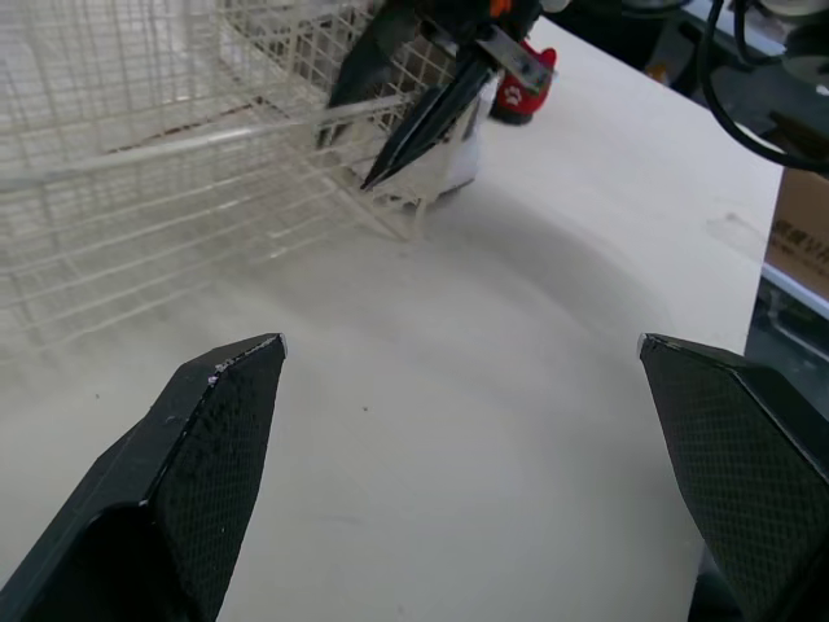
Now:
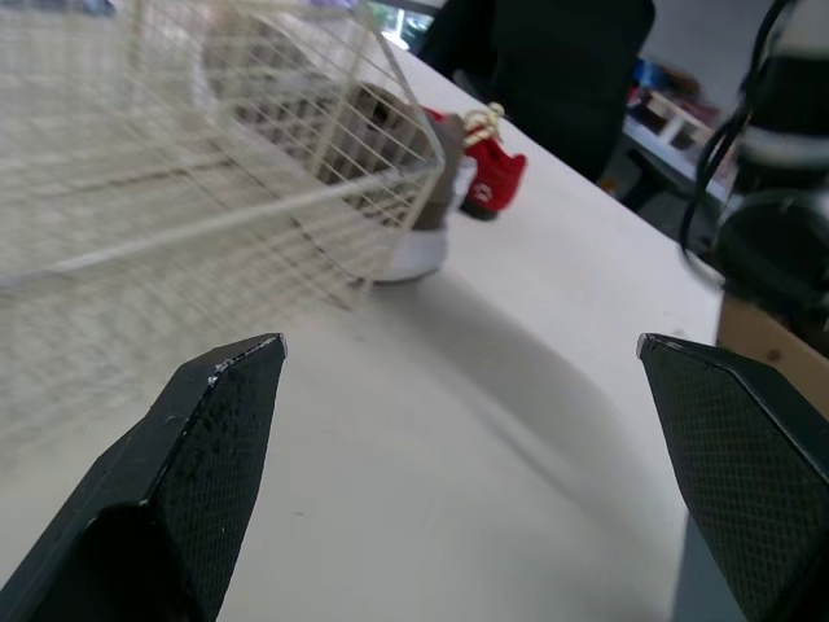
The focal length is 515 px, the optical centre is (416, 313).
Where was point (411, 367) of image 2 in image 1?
[454, 276]
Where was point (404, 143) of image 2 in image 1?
[426, 56]
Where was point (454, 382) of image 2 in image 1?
[497, 286]
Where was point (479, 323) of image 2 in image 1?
[519, 228]
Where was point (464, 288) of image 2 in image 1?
[501, 195]
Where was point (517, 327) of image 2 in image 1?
[558, 227]
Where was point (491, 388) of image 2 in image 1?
[534, 288]
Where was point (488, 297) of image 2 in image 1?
[527, 201]
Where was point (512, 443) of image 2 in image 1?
[557, 337]
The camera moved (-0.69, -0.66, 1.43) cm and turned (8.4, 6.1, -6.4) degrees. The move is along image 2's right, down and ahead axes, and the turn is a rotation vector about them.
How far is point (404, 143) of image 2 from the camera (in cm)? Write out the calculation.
In image 1: (426, 56)
Lens distortion: small
Corrected for the turn = (426, 56) rotated by (-8.4, -6.1, 6.4) degrees = (395, 144)
Parallax in x = 395 - 404 = -9 px, too small to triangulate
Depth by eye ≈ 29.3 cm
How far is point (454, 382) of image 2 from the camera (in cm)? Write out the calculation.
In image 1: (497, 286)
Lens distortion: small
Corrected for the turn = (497, 286) rotated by (-8.4, -6.1, 6.4) degrees = (440, 368)
Parallax in x = 440 - 454 = -14 px
Pixels from centre = 440 - 416 = 24 px
Depth = (focal length · move right - pixels from centre · move ahead) / parallax = (515 · (-0.69) - 24 · 1.43) / (-14) = (-355.35 - 34.32) / (-14) = -389.67 / (-14) = 27.8 cm
